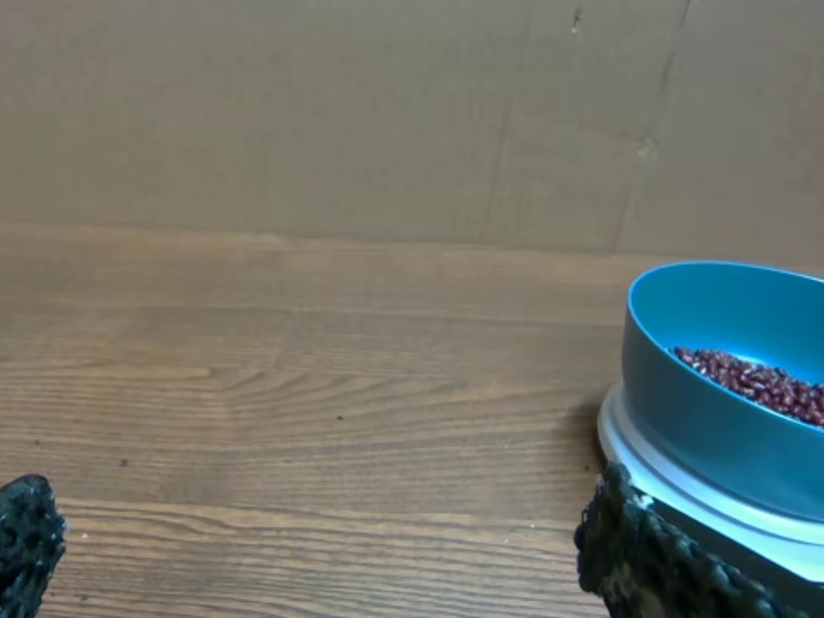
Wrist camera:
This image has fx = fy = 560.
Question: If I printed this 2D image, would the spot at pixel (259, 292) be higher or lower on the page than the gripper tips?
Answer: Higher.

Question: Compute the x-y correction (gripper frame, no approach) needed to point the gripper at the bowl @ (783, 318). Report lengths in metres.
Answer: 0.282 metres right and 0.084 metres down.

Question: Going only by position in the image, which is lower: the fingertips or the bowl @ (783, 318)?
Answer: The fingertips.

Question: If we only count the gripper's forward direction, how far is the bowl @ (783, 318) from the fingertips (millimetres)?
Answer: 237 millimetres.

